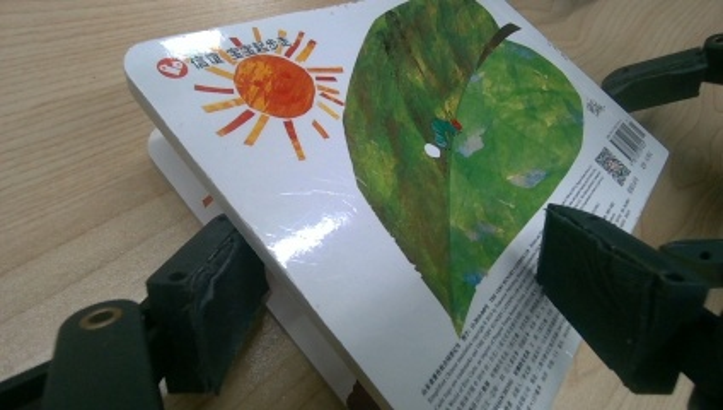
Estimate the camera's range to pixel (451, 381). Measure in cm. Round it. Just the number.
7
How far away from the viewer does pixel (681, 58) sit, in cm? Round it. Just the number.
17
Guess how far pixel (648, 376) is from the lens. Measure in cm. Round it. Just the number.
7
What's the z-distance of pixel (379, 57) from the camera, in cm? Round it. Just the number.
11
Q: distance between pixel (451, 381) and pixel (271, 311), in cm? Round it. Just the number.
5
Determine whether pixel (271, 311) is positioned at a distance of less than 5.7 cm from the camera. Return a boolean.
false
